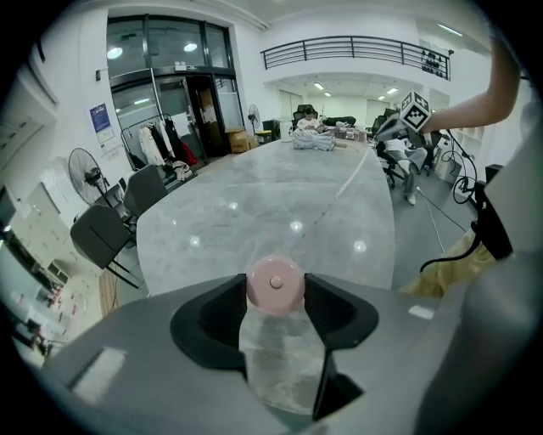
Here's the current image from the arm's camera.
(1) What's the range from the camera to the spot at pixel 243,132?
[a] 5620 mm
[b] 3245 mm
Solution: [b] 3245 mm
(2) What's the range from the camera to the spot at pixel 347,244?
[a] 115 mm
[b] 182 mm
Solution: [b] 182 mm
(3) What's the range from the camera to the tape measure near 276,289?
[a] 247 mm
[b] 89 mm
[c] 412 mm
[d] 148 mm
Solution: [b] 89 mm
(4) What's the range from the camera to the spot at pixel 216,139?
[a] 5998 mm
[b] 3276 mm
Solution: [b] 3276 mm
